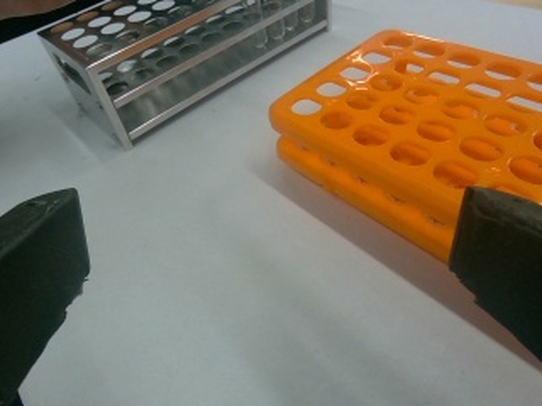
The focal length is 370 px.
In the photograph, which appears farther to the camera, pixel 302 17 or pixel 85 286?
pixel 302 17

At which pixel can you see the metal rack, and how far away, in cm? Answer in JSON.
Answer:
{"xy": [171, 58], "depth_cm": 28.2}

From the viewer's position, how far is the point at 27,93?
369 millimetres

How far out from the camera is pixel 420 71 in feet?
0.749

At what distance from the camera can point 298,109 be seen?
0.233m

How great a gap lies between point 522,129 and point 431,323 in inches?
4.09

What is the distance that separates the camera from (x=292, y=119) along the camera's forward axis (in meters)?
0.211

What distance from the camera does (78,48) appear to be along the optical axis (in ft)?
0.827

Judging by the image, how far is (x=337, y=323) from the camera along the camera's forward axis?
180 mm

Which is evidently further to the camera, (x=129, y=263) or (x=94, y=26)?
(x=94, y=26)

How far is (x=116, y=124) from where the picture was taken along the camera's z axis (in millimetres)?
268

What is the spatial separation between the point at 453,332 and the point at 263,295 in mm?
89

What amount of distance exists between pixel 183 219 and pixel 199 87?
5.16 inches

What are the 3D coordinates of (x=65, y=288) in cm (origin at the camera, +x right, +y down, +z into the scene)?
(-4.4, 1.8, 7.6)

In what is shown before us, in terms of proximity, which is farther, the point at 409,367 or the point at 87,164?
the point at 87,164

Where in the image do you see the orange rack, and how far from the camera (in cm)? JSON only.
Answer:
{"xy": [459, 119], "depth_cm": 19.7}

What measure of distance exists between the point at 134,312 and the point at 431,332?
147 mm

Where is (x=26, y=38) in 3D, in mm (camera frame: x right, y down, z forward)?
(-331, -223, 468)

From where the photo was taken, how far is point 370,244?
208mm
